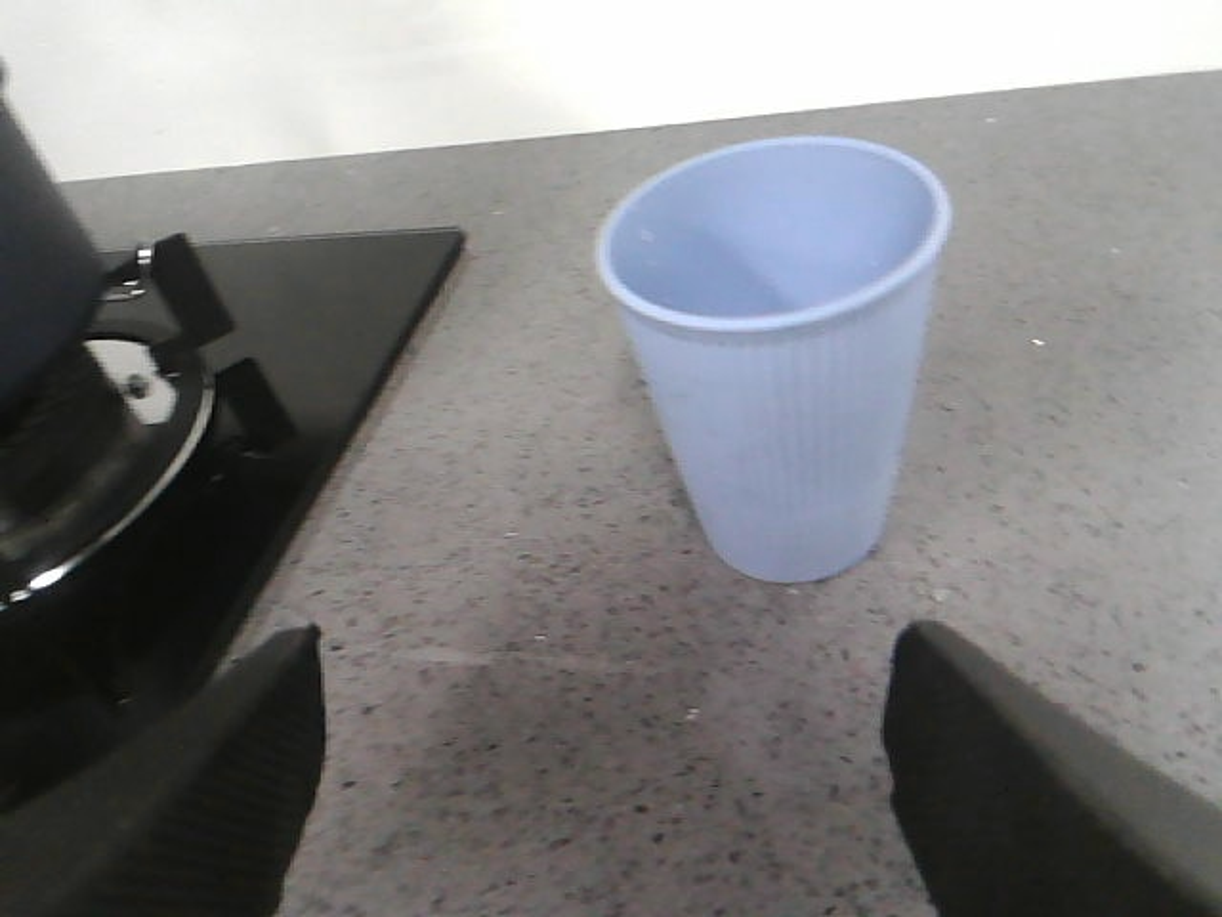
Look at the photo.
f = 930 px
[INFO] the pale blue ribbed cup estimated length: 11 centimetres
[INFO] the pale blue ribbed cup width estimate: 7 centimetres
